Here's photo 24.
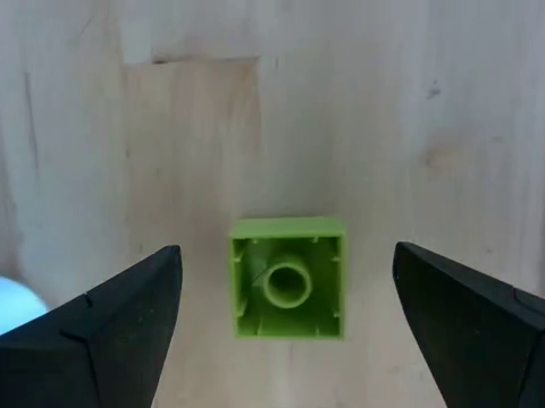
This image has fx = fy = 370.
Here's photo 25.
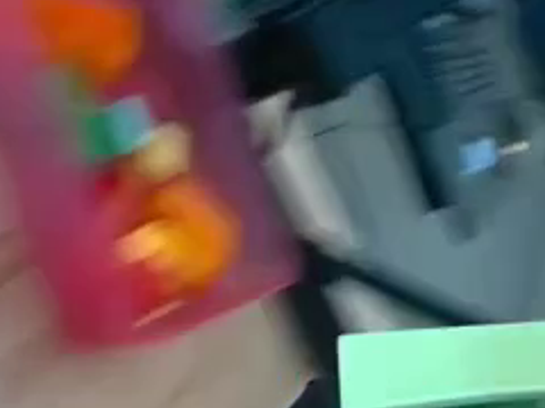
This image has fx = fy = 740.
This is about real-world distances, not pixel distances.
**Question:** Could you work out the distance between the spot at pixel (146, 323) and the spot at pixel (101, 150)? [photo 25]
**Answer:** 12.6 cm

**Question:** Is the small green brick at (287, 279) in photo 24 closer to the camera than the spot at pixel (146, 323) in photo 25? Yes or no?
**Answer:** yes

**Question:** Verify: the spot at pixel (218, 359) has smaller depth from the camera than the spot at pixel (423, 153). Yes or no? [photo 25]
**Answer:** yes

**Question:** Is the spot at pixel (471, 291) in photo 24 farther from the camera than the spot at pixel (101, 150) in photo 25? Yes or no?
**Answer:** no

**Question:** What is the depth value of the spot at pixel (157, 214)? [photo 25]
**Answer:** 54.0 cm

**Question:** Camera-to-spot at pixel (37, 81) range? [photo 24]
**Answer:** 12.0 cm

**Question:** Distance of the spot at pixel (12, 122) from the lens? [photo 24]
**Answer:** 12.3 cm

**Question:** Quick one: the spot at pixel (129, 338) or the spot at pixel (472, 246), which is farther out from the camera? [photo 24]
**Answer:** the spot at pixel (472, 246)

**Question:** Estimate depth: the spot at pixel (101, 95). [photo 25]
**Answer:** 55.6 cm

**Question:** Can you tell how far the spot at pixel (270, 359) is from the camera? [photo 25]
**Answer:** 62.9 cm

